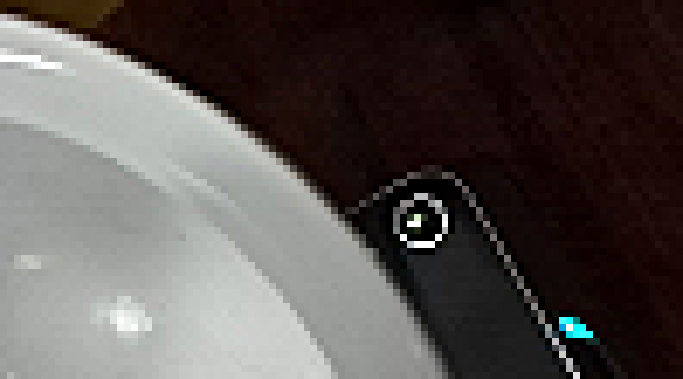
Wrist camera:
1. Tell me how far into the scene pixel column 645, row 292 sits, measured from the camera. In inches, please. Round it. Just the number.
32
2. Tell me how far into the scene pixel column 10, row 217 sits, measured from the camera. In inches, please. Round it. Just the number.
6
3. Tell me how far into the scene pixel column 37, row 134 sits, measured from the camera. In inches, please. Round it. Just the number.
6
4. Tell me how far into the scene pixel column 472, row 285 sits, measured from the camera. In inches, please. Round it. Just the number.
24
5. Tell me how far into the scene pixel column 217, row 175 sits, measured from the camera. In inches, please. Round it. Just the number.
5
